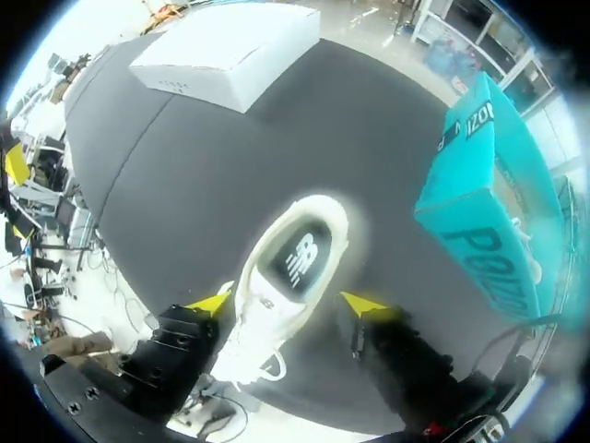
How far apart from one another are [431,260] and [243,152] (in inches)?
13.37

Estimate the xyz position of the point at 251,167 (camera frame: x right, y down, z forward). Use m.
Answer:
(-0.056, -0.083, 0.277)

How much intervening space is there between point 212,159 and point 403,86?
15.84 inches

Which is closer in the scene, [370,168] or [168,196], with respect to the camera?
[370,168]

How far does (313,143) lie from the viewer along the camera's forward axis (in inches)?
10.78

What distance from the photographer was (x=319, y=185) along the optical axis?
26.6cm

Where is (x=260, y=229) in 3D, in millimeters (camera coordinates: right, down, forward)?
(-39, 8, 266)

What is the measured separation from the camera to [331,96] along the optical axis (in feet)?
0.922

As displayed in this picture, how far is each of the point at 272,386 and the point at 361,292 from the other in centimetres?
21.6

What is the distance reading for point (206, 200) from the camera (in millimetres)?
278

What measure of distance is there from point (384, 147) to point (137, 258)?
0.473 metres

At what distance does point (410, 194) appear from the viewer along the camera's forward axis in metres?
0.255

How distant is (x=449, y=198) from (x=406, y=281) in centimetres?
13.9

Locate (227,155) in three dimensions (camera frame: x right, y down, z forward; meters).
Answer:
(-0.097, -0.107, 0.283)

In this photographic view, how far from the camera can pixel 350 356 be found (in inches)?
9.29

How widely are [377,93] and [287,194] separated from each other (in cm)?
26.3

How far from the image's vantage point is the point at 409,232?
0.249 meters

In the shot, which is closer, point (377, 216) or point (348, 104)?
point (377, 216)

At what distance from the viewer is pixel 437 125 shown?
262mm

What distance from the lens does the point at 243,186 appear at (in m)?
0.275

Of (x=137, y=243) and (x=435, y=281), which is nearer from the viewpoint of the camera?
(x=435, y=281)
